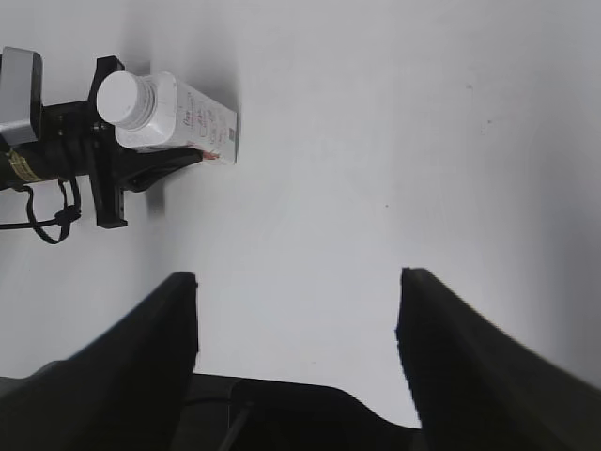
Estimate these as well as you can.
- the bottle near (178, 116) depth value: 353 mm
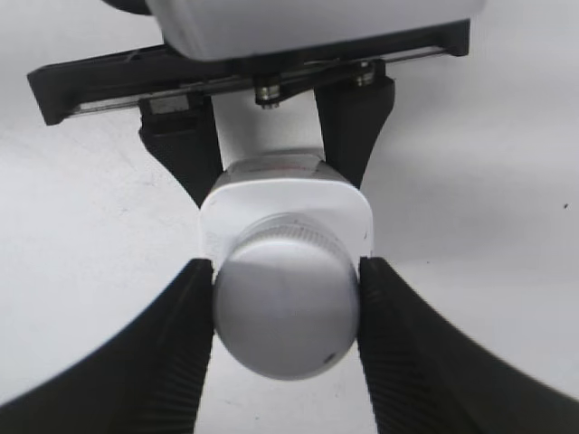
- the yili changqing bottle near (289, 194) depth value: 137 mm
